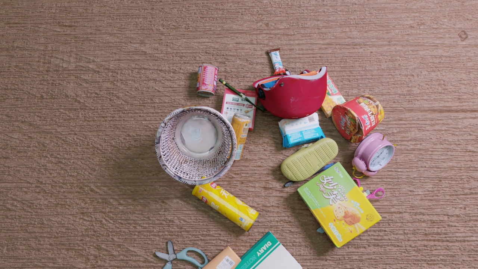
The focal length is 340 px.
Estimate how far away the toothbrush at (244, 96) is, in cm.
112.4
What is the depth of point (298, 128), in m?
1.081
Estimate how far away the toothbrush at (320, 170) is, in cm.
110.7
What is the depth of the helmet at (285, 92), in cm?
106.9
